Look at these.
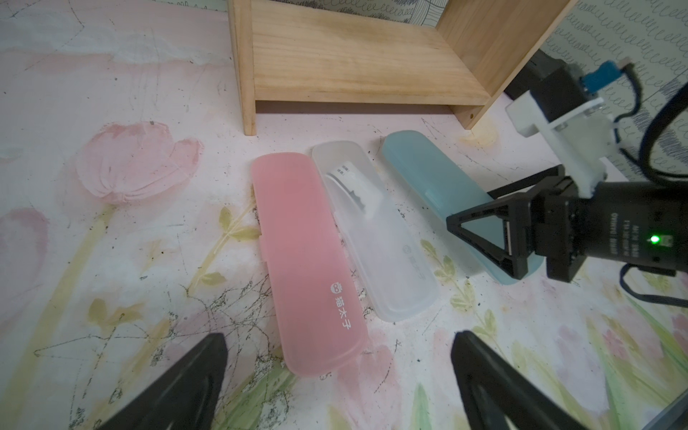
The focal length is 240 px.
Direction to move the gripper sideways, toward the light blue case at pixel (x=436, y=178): right.
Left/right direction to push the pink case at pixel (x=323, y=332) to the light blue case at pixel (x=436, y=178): right.
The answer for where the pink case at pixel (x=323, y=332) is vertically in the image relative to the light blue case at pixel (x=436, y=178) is down.
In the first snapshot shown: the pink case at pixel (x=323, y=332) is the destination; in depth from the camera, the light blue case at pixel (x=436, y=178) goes closer
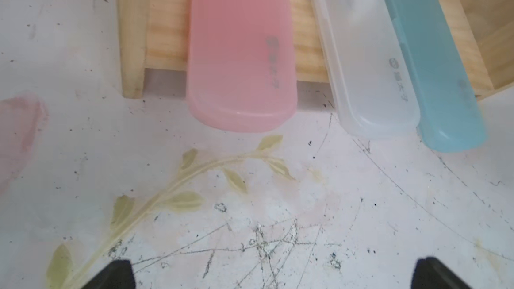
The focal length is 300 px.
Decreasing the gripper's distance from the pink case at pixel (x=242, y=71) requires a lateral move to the left.
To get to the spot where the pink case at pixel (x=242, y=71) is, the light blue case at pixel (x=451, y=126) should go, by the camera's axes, 17.9 cm to the left, 3.8 cm up and 6.7 cm back.
